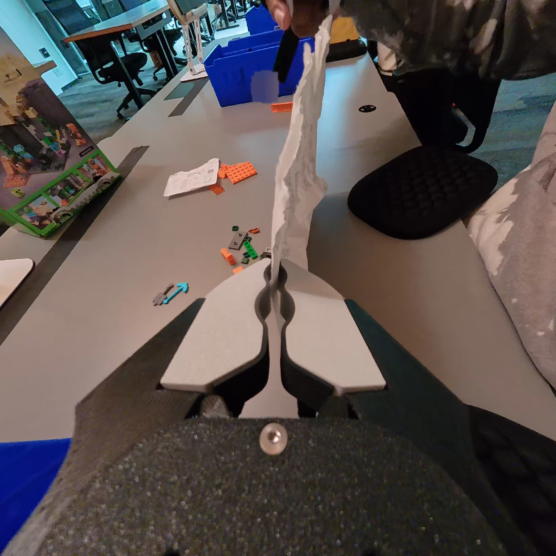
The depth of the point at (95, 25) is 245.5 centimetres.
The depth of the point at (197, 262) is 31.5 centimetres.
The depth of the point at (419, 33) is 29.4 centimetres.
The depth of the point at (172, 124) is 64.6 centimetres.
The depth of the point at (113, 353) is 25.5 centimetres.
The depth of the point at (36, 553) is 3.6 centimetres.
